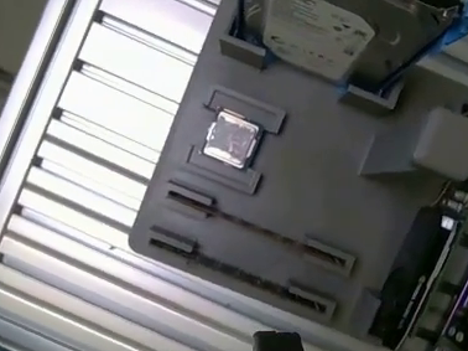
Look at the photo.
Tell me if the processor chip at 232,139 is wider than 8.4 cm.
no
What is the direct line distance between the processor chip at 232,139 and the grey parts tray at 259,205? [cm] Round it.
Roughly 5 cm.
